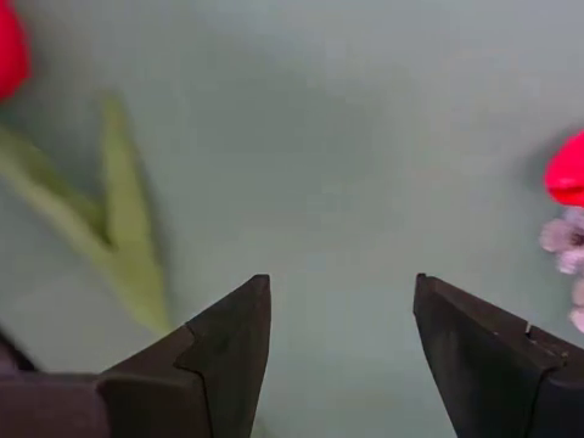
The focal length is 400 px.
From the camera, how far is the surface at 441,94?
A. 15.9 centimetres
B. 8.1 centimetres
A.
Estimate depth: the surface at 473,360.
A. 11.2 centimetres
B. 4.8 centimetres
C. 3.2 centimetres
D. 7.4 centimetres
D.
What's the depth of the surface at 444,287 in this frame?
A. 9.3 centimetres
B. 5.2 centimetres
A.
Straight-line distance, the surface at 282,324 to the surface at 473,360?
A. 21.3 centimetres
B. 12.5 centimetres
B.
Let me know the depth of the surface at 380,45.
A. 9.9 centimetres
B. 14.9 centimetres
B.
